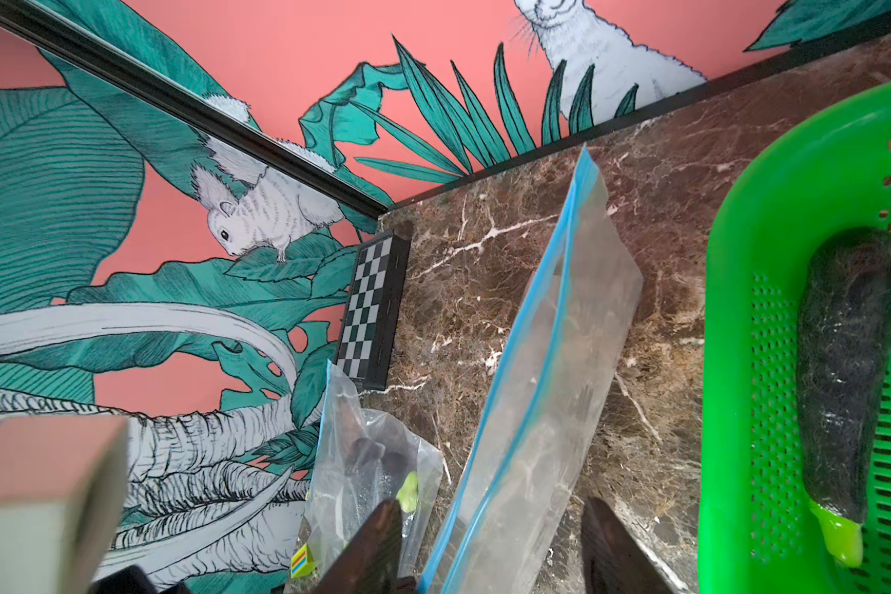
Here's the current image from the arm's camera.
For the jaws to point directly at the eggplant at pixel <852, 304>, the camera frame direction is up.
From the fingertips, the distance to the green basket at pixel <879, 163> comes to 23.4 cm.
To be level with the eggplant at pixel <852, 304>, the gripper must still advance 10.3 cm.
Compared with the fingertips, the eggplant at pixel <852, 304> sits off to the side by 19.0 cm right.
